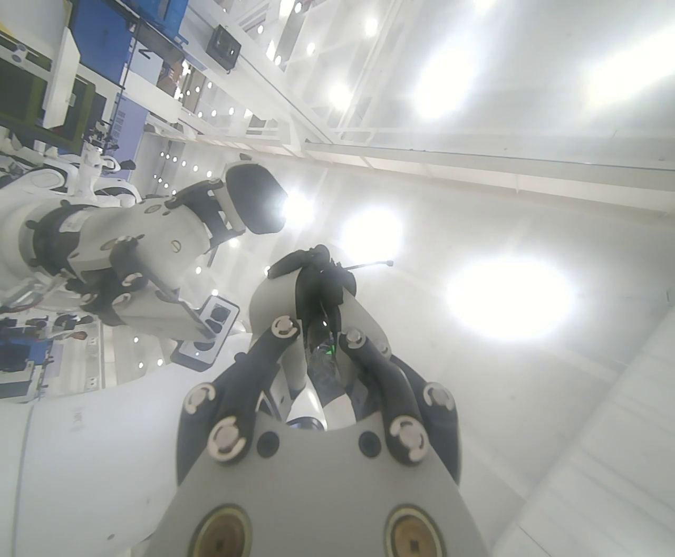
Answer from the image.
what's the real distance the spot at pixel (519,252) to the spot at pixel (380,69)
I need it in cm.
299.2cm
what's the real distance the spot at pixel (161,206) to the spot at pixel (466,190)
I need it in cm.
275.8cm
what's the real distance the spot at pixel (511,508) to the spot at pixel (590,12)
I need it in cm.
386.0cm
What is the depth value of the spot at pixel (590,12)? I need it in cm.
184.8cm
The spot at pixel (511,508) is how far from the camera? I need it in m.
1.743m
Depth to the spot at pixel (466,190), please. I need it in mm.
2327mm
